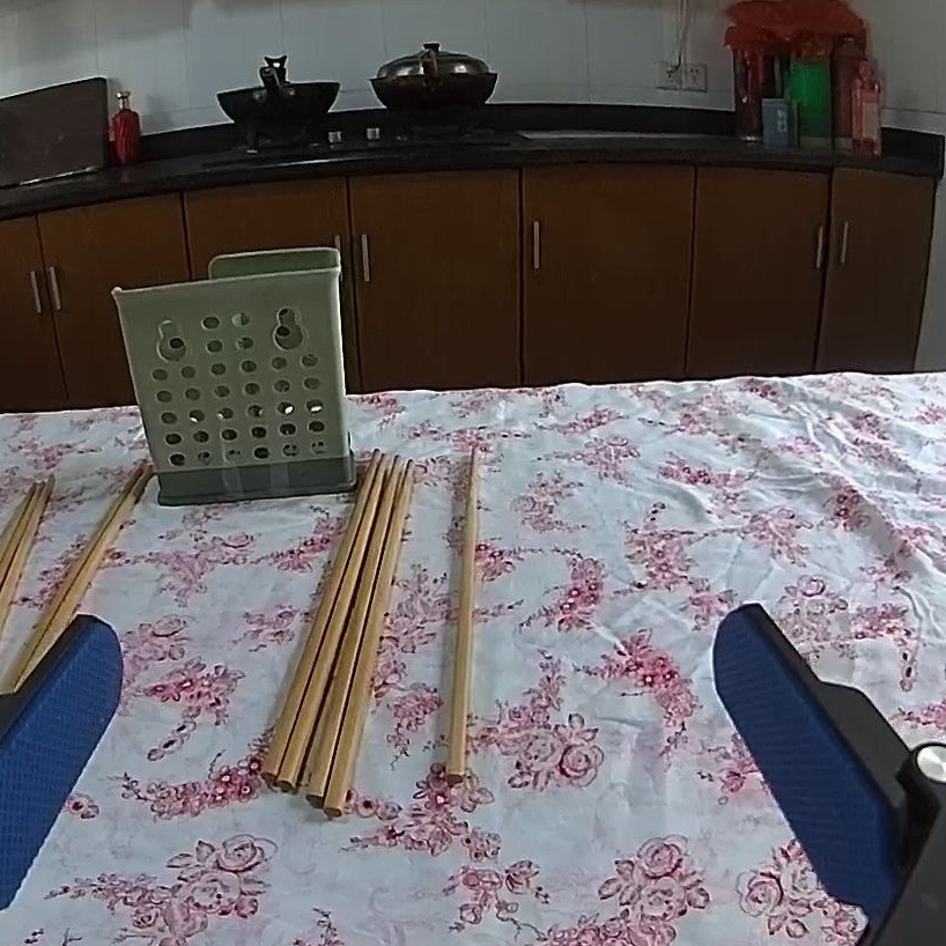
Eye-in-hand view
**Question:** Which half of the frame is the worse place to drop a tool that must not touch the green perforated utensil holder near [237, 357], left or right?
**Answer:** left

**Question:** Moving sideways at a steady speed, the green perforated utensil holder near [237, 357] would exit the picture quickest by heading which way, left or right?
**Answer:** left

